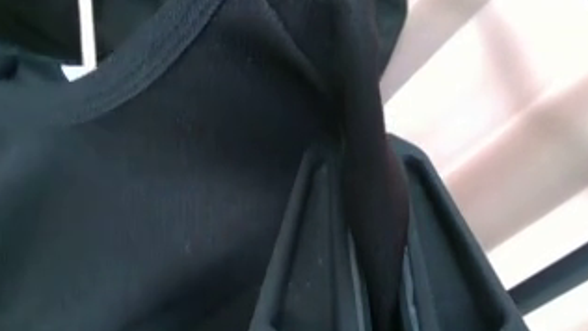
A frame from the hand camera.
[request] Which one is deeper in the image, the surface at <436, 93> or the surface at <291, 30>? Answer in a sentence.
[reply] The surface at <436, 93> is further.
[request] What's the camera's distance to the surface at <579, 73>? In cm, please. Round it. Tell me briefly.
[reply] Roughly 53 cm from the viewpoint.
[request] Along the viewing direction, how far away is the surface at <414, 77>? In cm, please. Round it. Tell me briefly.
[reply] Looks like 64 cm.
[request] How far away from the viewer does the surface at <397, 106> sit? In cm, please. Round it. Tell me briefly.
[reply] 66 cm from the camera.
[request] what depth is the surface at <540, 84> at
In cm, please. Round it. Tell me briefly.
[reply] Depth: 55 cm.
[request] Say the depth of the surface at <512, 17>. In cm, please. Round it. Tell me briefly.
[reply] 56 cm, roughly.
